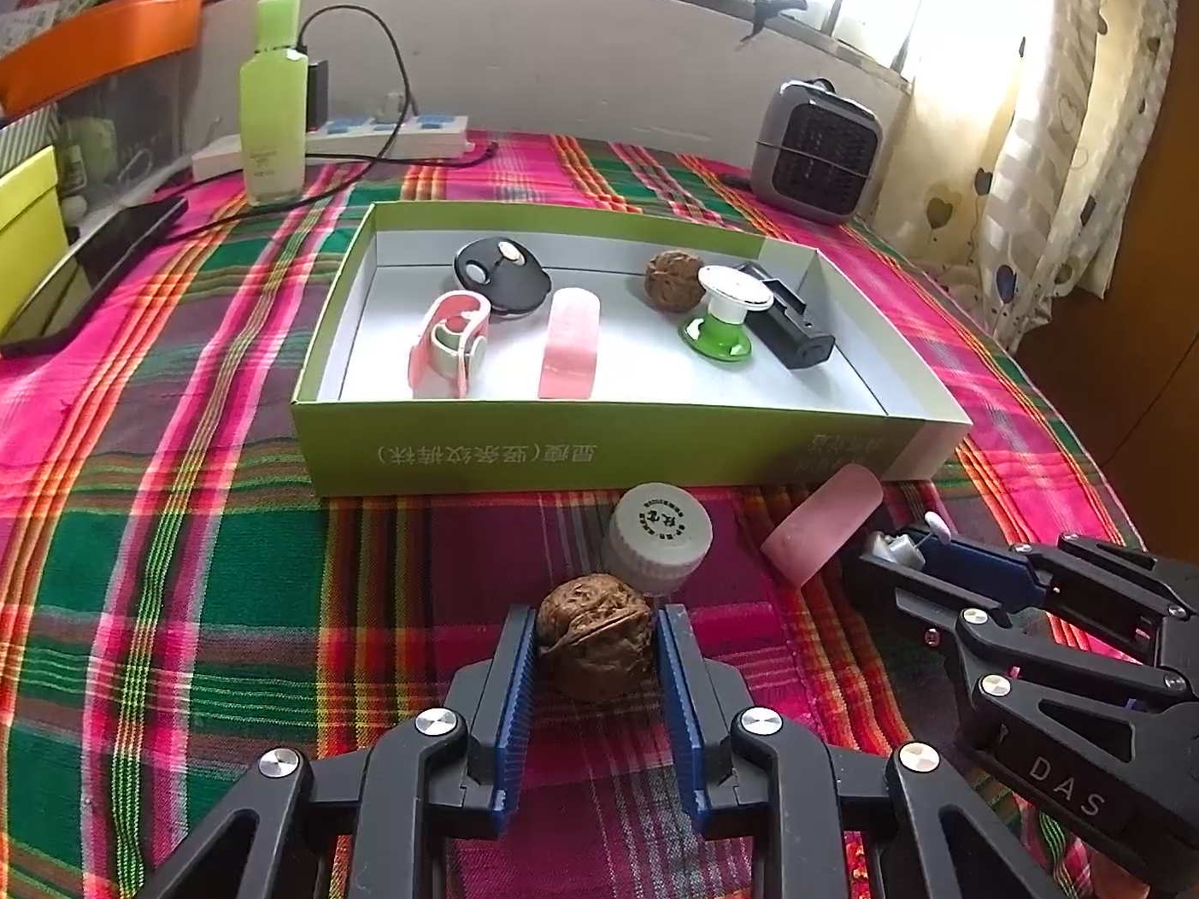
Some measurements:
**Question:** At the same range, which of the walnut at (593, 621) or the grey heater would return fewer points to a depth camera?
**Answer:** The walnut

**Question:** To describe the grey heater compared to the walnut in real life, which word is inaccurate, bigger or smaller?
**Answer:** Smaller

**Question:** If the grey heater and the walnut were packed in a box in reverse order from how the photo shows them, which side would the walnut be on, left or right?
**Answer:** Right

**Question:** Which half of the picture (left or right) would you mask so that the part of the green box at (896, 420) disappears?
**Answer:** Right

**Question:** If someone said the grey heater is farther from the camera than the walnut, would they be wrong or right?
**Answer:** Right

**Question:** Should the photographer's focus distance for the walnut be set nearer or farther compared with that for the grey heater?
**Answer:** Nearer

